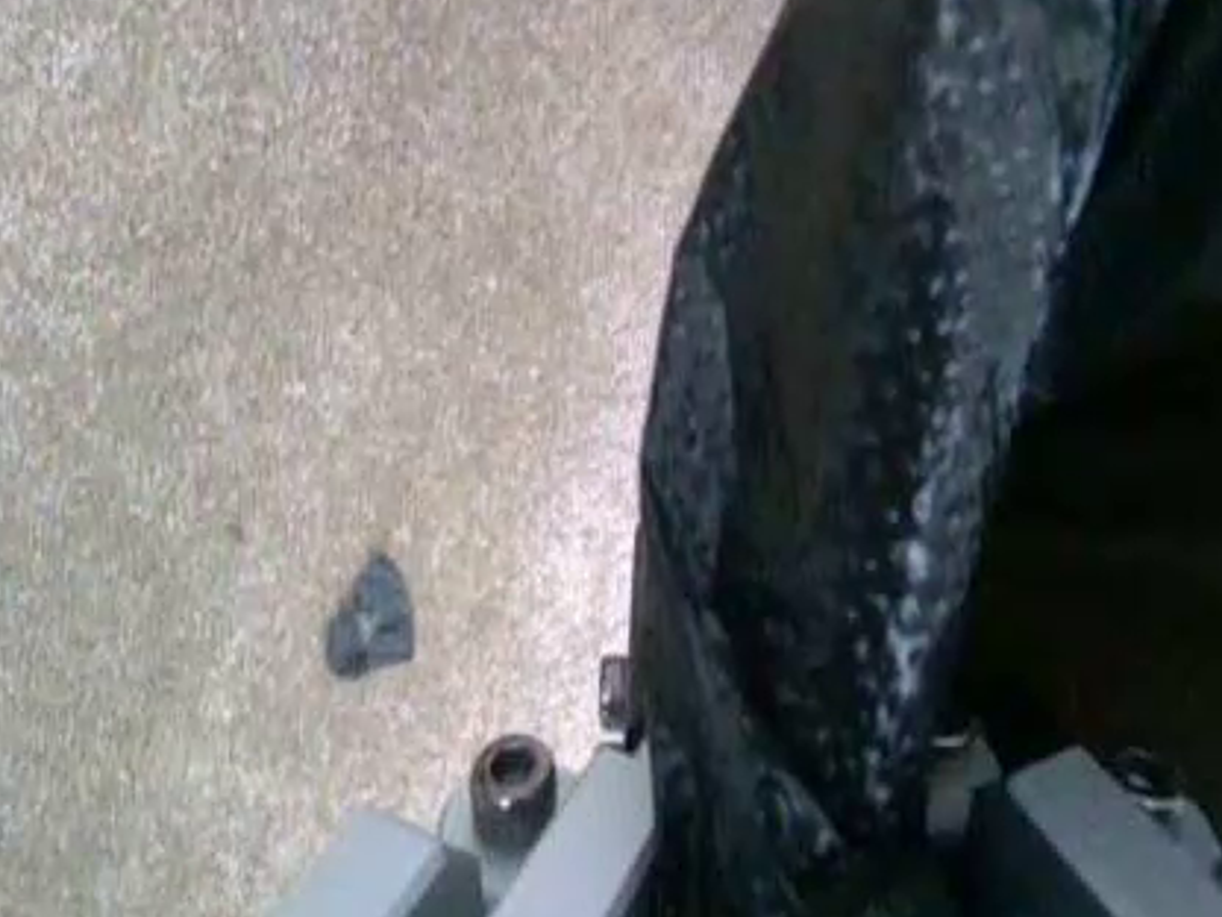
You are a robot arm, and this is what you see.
Depth of the small dark scrap from the viewer, in m?
=> 0.441m
i wonder if the small dark scrap is wider than 0.015m
=> Yes
